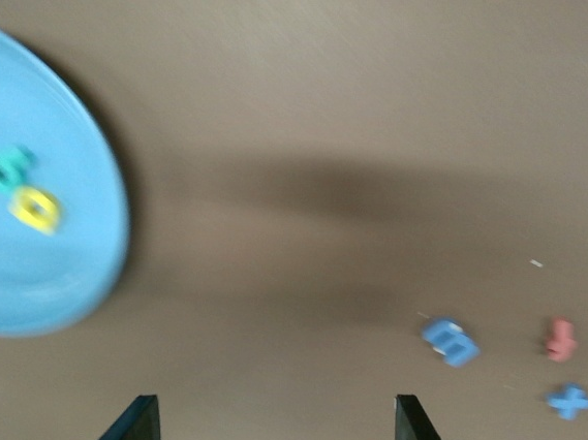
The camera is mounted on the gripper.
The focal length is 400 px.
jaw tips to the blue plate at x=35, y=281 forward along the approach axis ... 5 in
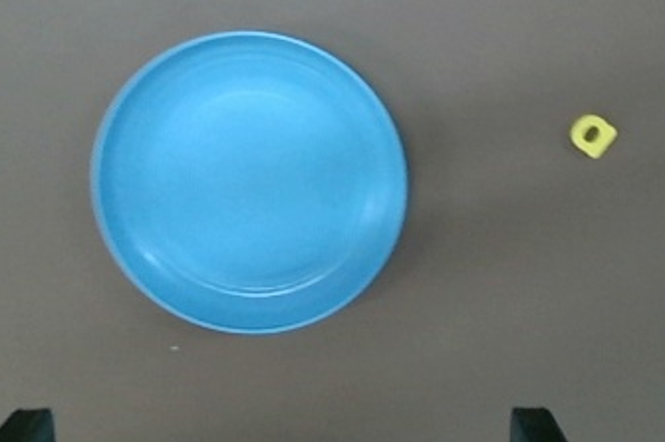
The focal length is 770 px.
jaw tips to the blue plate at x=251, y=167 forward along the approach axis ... 13 in
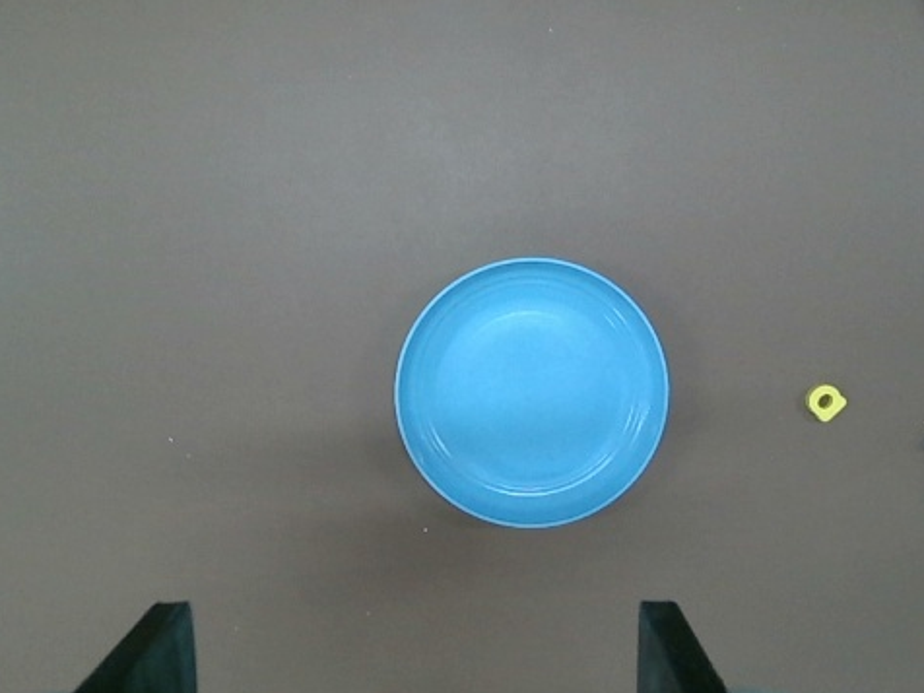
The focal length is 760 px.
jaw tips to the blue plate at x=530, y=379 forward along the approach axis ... 16 in
